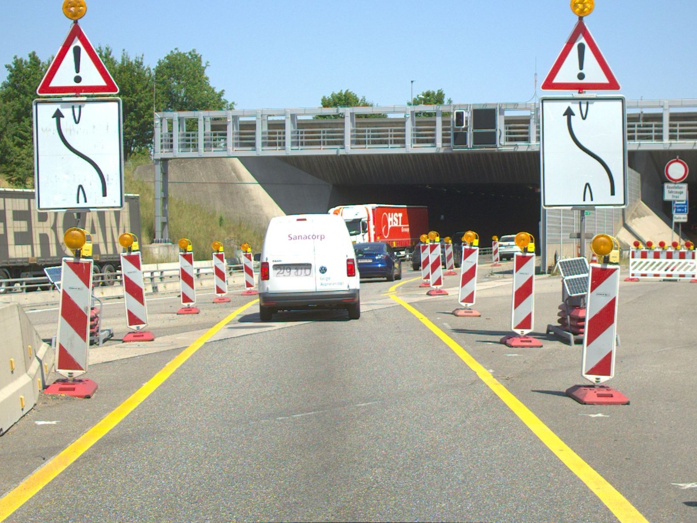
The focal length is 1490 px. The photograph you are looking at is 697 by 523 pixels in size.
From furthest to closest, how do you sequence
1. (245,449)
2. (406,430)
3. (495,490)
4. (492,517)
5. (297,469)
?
1. (406,430)
2. (245,449)
3. (297,469)
4. (495,490)
5. (492,517)

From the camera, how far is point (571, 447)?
1106 cm

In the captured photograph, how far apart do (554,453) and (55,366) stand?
5.70 metres

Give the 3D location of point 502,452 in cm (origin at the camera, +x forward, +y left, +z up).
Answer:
(1070, -110, -136)

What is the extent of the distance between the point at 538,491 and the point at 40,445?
12.5 ft

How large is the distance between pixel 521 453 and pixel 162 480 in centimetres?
273

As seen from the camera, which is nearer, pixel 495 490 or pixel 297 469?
pixel 495 490

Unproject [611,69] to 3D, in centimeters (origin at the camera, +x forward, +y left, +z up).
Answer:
(2145, -379, 275)

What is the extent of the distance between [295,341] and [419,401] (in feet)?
23.7

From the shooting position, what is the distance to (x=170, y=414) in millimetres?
12830

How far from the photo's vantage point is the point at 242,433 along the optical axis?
11667mm

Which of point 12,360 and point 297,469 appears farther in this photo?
point 12,360

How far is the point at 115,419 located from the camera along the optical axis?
1251 centimetres

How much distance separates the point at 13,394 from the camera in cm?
1150

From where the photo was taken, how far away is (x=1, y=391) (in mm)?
10938

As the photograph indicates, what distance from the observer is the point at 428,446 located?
10993 millimetres

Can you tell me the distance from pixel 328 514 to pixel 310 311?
1704 cm

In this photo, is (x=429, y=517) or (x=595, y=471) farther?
(x=595, y=471)

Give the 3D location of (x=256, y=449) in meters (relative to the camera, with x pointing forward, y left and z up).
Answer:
(10.95, 0.67, -1.37)

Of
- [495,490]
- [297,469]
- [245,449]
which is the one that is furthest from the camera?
[245,449]

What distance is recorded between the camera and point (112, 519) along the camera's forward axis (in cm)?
812

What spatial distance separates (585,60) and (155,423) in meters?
11.3

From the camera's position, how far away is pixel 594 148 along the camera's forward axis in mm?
21460
